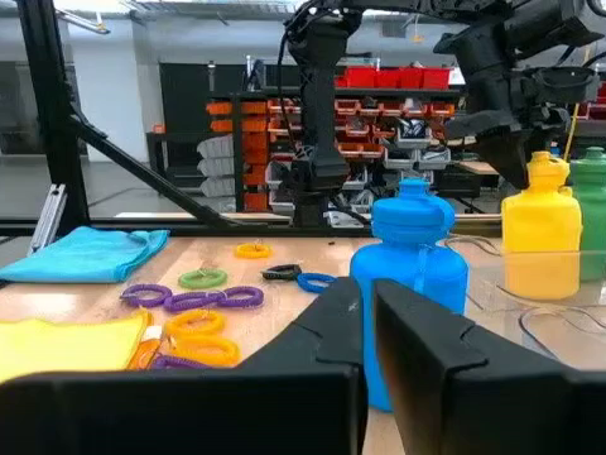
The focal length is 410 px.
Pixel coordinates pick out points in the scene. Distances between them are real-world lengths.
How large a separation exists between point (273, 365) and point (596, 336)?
49.2 cm

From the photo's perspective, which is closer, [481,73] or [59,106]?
[481,73]

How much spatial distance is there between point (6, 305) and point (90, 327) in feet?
0.48

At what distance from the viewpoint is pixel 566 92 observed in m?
0.46

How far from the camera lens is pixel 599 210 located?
52.8cm

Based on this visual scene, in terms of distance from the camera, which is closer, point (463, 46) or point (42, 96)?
point (463, 46)

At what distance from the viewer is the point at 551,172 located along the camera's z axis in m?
0.47

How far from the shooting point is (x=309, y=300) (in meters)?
0.50

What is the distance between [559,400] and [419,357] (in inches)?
1.15

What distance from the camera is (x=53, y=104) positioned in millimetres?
665

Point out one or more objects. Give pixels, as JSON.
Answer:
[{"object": "bottle", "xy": [542, 234]}]

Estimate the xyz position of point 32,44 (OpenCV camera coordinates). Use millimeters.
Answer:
(-416, -280, 640)

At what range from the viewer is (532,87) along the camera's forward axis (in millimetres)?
449

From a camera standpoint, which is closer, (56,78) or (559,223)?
(559,223)

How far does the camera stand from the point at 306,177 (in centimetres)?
70.4

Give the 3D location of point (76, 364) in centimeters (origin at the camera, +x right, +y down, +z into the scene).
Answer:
(-19.8, 12.0, 36.3)

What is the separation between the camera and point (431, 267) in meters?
0.29

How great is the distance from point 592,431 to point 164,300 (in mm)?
505
